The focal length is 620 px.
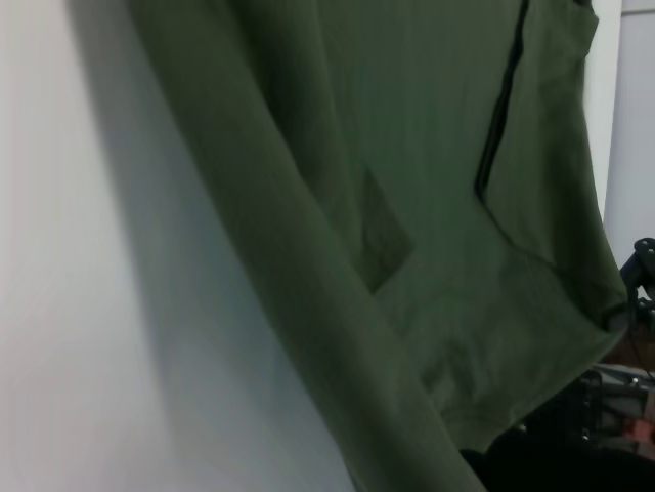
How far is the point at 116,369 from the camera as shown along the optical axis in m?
0.213

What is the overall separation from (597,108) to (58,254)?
682 millimetres

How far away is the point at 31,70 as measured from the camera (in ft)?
0.583

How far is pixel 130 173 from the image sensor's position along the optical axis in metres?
0.209

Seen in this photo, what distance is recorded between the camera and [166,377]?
23.2 cm

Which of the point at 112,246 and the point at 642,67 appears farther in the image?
the point at 642,67

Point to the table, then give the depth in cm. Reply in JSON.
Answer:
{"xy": [71, 308], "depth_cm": 19.6}

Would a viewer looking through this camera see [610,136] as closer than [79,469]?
No

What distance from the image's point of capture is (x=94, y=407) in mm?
208

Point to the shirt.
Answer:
[409,204]

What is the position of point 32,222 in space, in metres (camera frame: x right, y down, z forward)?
(-0.084, -0.008, 0.183)

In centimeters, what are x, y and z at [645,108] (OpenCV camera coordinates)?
(41.6, -18.2, 80.7)

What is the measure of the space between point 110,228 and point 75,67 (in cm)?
5.1

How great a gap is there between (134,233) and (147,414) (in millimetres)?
66

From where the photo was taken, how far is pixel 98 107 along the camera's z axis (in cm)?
19.7

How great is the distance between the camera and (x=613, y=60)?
2.560 feet

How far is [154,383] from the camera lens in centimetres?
22.7

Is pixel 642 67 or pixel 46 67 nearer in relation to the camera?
pixel 46 67

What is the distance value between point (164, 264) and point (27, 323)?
0.173 feet
